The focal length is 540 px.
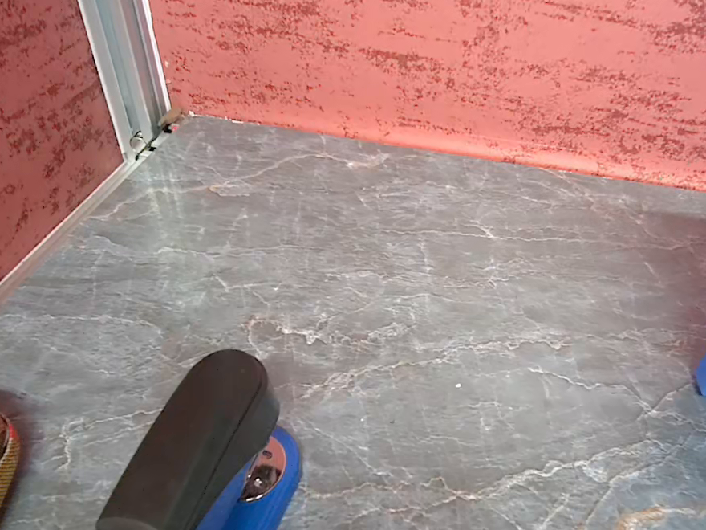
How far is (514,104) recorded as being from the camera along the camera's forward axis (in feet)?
1.387

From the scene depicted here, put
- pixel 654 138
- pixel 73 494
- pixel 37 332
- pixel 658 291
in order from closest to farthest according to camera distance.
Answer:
pixel 73 494
pixel 37 332
pixel 658 291
pixel 654 138

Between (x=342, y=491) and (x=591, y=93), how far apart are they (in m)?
0.335

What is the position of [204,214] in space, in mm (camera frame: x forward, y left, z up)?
(356, 90, 28)

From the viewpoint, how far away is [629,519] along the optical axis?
19.9 cm

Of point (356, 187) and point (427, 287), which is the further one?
point (356, 187)

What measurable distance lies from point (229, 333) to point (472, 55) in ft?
0.879

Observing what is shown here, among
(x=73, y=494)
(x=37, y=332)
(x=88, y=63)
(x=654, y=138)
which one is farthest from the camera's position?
(x=88, y=63)

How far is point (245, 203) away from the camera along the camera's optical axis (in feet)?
1.203

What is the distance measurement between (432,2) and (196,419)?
331mm

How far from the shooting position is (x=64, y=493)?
0.702ft

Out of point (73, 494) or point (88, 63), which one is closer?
point (73, 494)

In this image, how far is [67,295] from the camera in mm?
299

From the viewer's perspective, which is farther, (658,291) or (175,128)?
(175,128)

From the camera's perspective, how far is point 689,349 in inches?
10.53

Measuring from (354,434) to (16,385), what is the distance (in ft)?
0.497

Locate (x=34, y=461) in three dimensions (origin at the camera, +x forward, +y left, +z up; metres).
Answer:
(0.225, 0.125, -0.074)

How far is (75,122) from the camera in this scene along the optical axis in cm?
43.9

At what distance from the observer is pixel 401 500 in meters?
0.209

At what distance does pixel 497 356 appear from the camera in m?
0.266

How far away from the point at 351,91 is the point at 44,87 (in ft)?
0.700

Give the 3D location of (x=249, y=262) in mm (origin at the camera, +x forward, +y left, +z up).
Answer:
(321, 58, 0)

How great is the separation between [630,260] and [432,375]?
16.0cm
